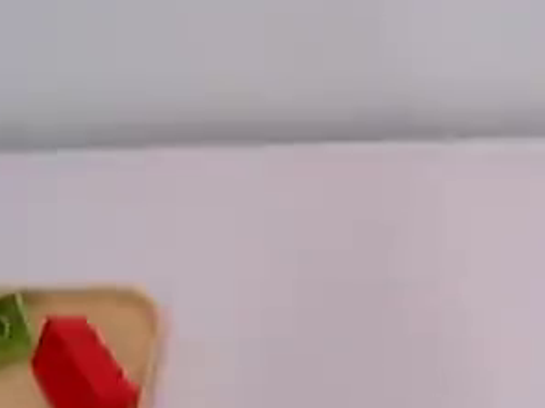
Taking depth into account, what's the distance between the surface at column 405, row 37 and the surface at column 423, row 126?
[1] 13.5 cm [2] 7.5 cm [3] 44.1 cm [4] 24.4 cm
[2] 7.5 cm
Taking depth into account, what's the distance between the surface at column 95, row 287 and the surface at column 265, row 150?
[1] 11.1 cm [2] 17.9 cm
[2] 17.9 cm
Taking depth into account, what's the distance between the surface at column 71, row 132 and the surface at column 19, row 43?
[1] 5.0 cm [2] 7.4 cm
[2] 7.4 cm
The surface at column 95, row 287 or the surface at column 71, row 132: which one is farther away from the camera?
[1] the surface at column 71, row 132 [2] the surface at column 95, row 287
[1] the surface at column 71, row 132
depth of the surface at column 19, row 43
[1] 17.0 cm [2] 55.4 cm [3] 30.7 cm [4] 100.1 cm
[2] 55.4 cm
Tell me how far into the scene the surface at column 405, row 37 sits, measured from the camera.
[1] 111.3 cm [2] 53.0 cm
[2] 53.0 cm
Tell me the distance between the camera and the surface at column 423, row 126.
[1] 57.0 cm [2] 30.6 cm
[1] 57.0 cm
In this image, is the surface at column 265, row 150 over 100 cm away from the camera?
[1] Yes [2] No
[2] No
